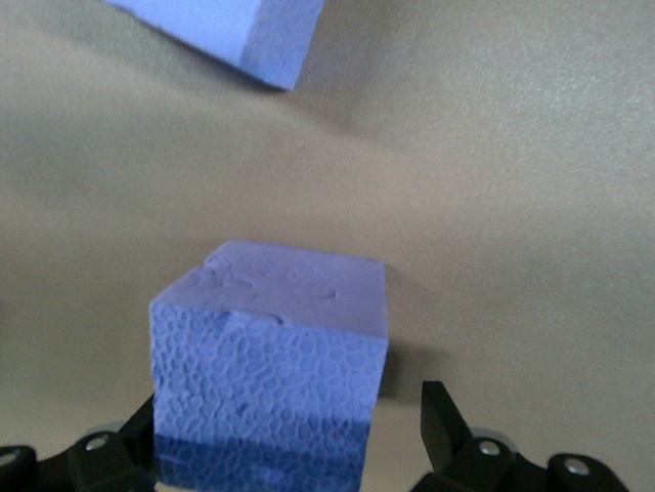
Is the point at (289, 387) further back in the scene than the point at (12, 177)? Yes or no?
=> no
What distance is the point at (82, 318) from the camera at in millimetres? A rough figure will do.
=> 168 mm
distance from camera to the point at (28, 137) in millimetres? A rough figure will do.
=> 146 mm
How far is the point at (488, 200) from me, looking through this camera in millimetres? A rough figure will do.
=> 137 mm
